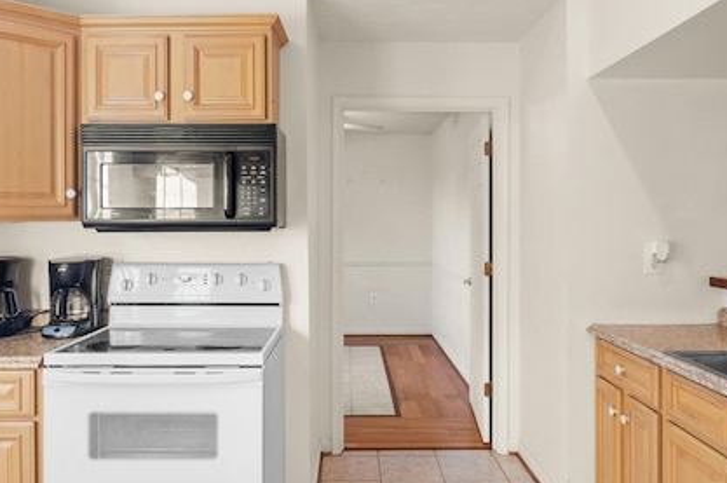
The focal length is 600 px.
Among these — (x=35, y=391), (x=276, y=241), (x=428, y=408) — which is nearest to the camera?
(x=35, y=391)

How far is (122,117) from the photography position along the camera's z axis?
2.27 metres

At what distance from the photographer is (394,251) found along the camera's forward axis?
22.7 ft

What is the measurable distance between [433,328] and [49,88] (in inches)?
204

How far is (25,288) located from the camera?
2.58 m

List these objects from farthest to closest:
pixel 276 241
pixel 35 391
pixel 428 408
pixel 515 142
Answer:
pixel 428 408 > pixel 515 142 > pixel 276 241 > pixel 35 391

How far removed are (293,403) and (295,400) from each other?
0.7 inches

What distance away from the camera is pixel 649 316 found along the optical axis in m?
2.64

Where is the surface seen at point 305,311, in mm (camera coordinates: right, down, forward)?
(-247, 299, 2575)

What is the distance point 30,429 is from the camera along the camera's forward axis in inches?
79.9

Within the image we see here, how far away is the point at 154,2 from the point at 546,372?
97.9 inches

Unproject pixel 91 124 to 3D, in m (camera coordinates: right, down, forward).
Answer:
(-1.02, -0.44, 2.26)

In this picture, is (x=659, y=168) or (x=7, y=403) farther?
(x=659, y=168)

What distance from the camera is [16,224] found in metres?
2.56

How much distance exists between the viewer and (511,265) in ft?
11.2

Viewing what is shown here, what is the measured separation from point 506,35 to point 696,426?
7.29ft

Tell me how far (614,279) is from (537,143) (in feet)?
2.68

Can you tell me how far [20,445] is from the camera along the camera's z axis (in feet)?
6.66

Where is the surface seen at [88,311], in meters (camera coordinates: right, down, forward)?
(-1.11, 0.28, 2.42)

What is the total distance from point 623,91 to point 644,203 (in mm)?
494

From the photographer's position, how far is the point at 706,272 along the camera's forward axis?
8.69 feet
